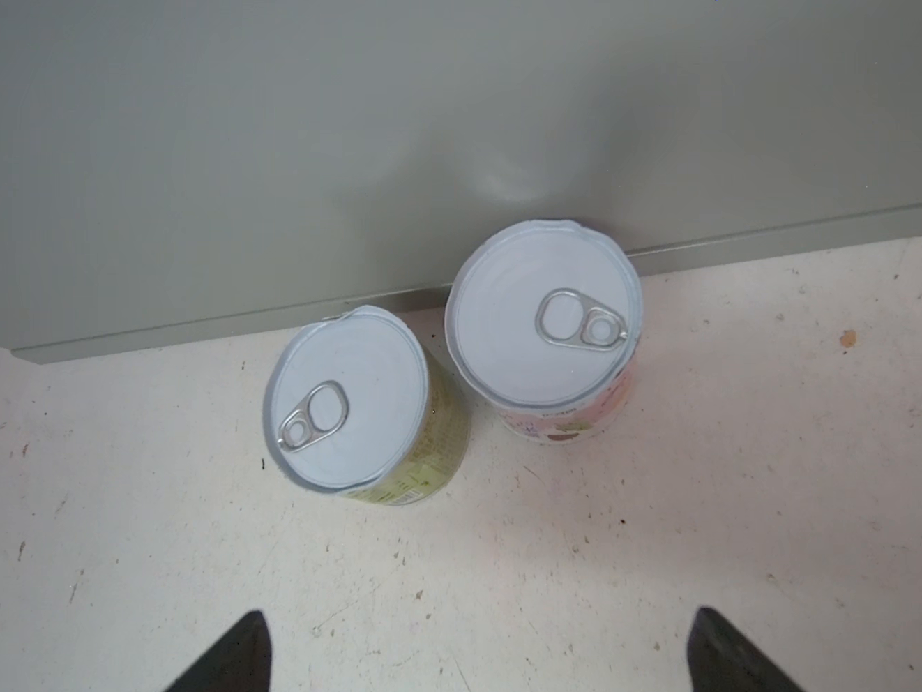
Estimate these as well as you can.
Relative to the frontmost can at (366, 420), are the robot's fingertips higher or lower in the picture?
lower
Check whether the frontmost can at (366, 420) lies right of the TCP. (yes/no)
no
